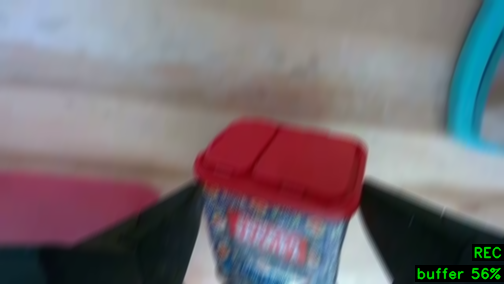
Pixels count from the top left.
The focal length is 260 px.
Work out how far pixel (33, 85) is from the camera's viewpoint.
4.6 inches
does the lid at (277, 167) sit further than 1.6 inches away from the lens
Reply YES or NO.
YES
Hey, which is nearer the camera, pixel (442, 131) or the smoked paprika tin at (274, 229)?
The smoked paprika tin at (274, 229)
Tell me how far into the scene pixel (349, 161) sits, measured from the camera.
3.8 inches
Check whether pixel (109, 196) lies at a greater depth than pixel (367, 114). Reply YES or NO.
YES
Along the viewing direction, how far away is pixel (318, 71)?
4.7 inches
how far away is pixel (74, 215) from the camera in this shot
6.4 inches
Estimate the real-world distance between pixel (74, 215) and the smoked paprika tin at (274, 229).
5.5 inches
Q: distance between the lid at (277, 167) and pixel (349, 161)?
1.1 inches
